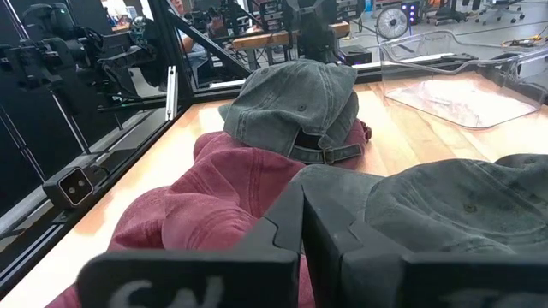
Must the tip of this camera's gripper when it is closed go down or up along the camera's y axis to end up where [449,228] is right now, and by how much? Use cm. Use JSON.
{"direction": "down", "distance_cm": 3.1}

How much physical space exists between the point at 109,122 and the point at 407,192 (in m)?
4.13

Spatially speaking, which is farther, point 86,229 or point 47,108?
point 47,108

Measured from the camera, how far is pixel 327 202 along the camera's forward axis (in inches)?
3.44

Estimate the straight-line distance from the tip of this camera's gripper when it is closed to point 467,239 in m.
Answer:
0.13

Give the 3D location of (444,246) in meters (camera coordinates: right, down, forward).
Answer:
(0.110, 0.060, 0.179)

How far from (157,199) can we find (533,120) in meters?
0.56

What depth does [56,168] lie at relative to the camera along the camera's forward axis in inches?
111.53

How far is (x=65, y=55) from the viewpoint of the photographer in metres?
0.64

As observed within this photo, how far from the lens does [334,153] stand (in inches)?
13.84

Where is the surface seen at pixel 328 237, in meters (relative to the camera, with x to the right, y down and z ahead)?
(0.014, 0.021, 0.070)

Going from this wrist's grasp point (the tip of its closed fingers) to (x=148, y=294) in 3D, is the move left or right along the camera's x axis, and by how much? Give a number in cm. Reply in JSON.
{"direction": "left", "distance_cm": 2.7}

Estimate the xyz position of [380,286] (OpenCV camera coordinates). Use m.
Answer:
(0.017, 0.021, 0.044)

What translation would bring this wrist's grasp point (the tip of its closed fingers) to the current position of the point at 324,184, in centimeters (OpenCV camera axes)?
(3.8, 1.0, 16.1)

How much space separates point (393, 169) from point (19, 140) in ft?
10.37

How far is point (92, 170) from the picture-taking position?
444 mm

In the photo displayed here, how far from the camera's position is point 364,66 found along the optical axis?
30.51 inches

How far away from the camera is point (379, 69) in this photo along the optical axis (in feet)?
2.43

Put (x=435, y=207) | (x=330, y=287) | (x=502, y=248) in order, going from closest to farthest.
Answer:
1. (x=330, y=287)
2. (x=502, y=248)
3. (x=435, y=207)

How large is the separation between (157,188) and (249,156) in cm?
12.4

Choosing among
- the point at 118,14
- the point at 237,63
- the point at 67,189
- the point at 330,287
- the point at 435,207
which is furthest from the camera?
the point at 118,14

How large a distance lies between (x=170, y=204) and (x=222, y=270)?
0.20 metres

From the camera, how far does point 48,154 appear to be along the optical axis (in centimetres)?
274.7

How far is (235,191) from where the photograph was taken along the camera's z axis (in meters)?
0.28

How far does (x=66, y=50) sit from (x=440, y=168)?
30.61 inches

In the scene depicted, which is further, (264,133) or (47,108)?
(47,108)

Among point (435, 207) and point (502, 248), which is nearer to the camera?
point (502, 248)
